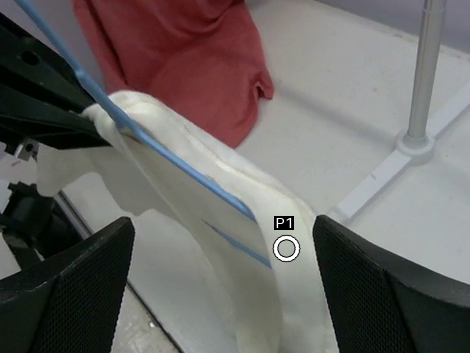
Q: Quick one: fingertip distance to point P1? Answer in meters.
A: 0.043 metres
